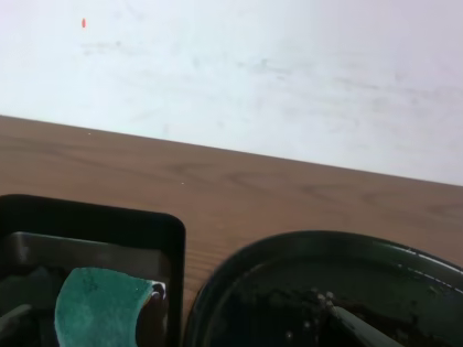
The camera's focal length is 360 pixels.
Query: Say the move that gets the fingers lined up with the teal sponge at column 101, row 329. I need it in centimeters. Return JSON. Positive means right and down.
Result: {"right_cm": -5.5, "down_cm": 11.6}
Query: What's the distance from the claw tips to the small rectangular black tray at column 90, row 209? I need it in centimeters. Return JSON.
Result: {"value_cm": 27.0}
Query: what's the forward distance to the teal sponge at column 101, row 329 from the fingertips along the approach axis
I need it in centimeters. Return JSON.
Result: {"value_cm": 10.9}
